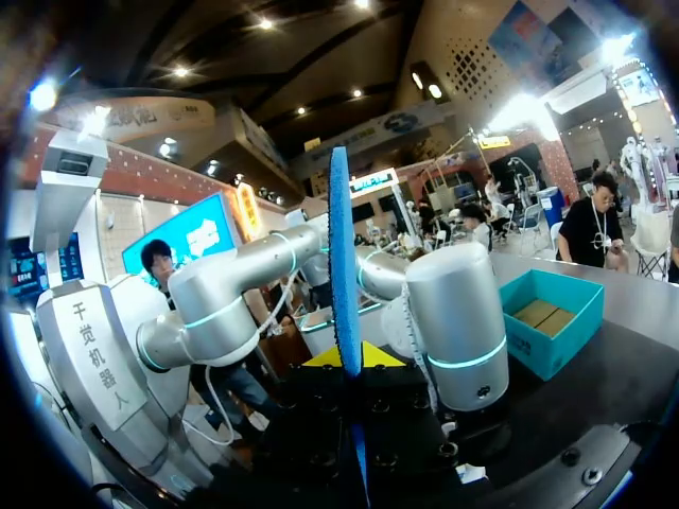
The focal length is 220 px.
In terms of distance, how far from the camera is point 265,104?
13.378 ft

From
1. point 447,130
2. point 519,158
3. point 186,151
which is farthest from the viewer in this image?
point 447,130

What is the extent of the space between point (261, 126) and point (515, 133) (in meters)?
6.911

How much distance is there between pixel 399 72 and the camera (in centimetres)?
448.7

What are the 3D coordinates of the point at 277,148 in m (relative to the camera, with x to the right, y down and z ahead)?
(-2.419, -3.499, 6.077)

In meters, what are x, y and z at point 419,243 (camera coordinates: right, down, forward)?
(0.505, -0.136, 1.692)

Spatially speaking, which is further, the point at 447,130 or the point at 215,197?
the point at 447,130

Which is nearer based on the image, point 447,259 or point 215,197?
point 447,259

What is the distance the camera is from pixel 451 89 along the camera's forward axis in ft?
14.362

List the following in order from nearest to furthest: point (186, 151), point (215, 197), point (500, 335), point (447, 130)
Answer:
point (500, 335) → point (215, 197) → point (186, 151) → point (447, 130)

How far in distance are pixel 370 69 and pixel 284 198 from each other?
16.459 feet

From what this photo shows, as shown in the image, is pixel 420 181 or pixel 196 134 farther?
pixel 420 181

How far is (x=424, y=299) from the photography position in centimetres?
20.5

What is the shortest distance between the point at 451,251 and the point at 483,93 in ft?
20.494

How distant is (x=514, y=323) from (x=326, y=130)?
7397 millimetres

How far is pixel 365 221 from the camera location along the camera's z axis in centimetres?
696.1

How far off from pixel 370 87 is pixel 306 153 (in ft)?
9.792

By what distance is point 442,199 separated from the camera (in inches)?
257.91

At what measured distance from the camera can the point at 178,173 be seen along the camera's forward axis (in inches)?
102.40

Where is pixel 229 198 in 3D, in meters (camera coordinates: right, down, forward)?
(-2.739, -1.357, 4.218)

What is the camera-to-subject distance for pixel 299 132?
5.835 m

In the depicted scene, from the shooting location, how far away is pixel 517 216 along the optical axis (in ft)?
12.929

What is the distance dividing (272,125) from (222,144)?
219.1 cm
